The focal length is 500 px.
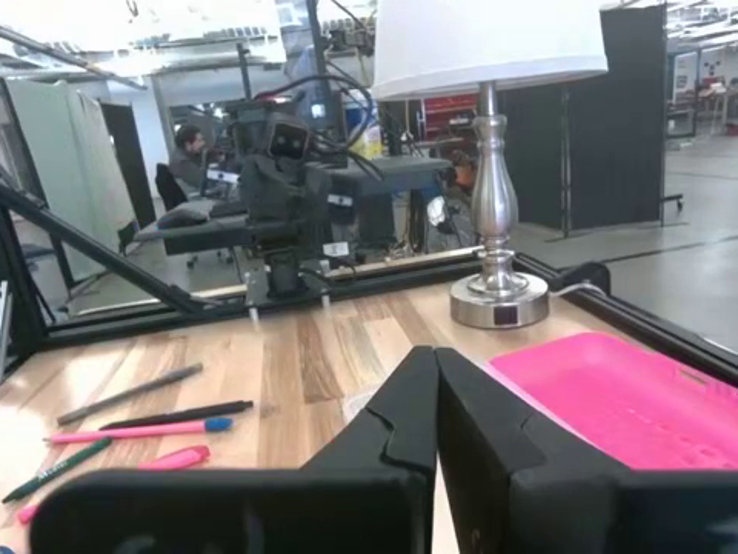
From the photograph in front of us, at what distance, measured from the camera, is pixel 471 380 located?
87 millimetres

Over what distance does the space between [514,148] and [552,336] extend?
4169 mm

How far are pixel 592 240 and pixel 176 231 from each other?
140.77 inches

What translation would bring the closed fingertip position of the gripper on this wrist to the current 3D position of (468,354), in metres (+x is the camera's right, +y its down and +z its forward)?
(0.095, 0.066, 0.441)

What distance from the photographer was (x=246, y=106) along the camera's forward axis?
0.622 metres

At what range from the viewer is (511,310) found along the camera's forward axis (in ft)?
1.940

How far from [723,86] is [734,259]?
2.532 metres

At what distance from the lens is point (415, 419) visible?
72mm

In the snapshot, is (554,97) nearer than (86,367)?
No

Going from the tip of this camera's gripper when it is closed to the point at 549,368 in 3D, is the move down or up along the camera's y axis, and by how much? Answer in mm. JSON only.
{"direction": "down", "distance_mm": 68}

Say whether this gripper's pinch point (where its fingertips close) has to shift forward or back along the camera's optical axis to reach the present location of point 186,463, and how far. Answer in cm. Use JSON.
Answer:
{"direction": "forward", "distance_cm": 30.4}

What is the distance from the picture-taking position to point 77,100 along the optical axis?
176.00 inches

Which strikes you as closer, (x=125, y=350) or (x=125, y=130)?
(x=125, y=350)

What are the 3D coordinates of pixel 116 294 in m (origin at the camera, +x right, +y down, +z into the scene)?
(-1.956, 0.138, 3.933)

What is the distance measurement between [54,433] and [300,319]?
1.038 feet

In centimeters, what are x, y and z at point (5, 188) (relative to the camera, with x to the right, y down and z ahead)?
(-46.9, -11.4, 65.8)

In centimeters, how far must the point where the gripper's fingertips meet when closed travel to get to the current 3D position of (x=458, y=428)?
2.9

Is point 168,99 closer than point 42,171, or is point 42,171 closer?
point 42,171

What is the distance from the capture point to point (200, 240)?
47.19 inches

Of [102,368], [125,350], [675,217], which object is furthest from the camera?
[675,217]

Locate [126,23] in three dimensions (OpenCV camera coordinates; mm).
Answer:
(-2081, -2177, 4369)

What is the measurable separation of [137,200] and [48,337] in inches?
184.42

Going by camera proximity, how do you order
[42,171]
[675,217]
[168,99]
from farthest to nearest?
[168,99], [675,217], [42,171]

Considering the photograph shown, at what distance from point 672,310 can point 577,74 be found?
8.594 feet

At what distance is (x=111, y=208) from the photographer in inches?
185.69

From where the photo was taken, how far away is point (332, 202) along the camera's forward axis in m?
0.618

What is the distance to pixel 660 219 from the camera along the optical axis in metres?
4.246
